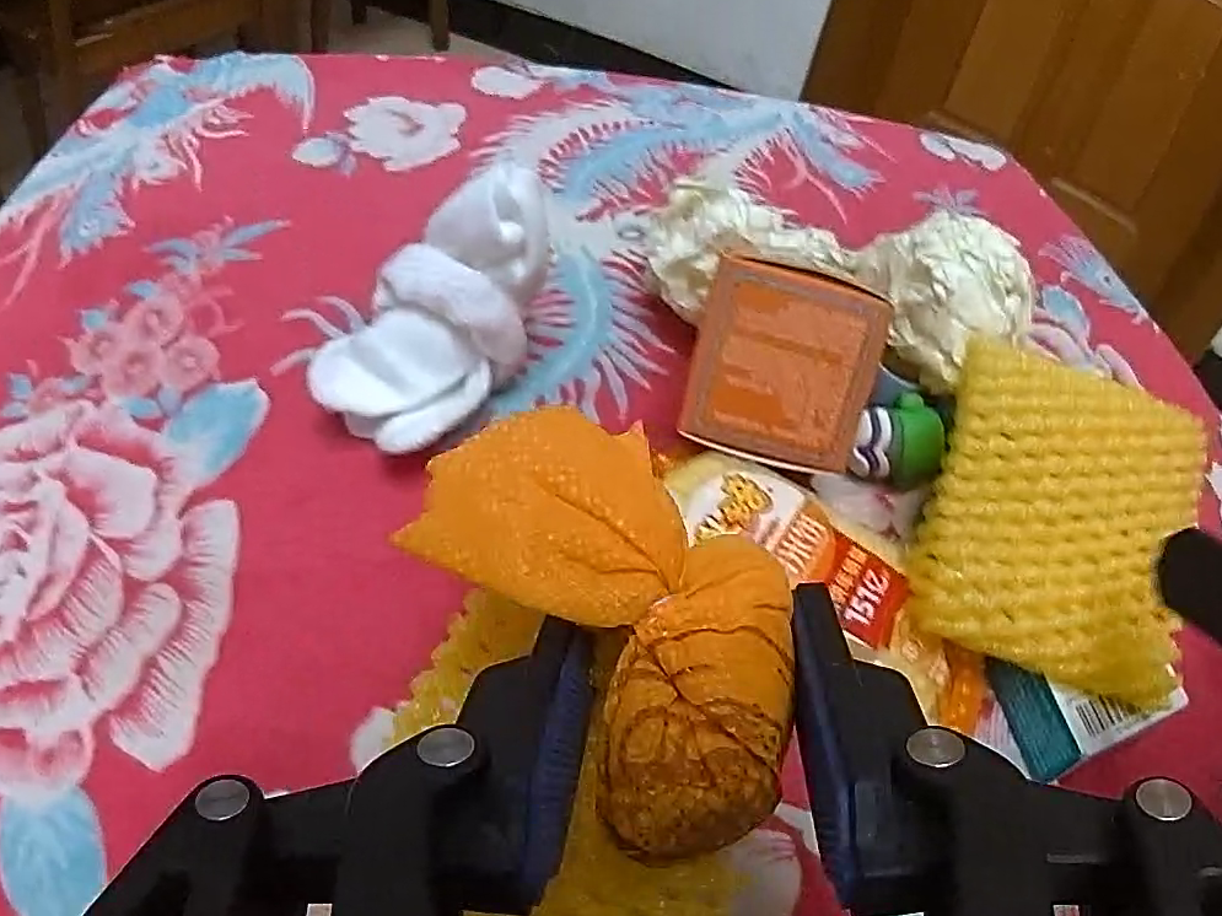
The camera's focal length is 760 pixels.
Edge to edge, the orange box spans 4.5 centimeters.
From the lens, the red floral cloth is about 14.4 centimeters away.
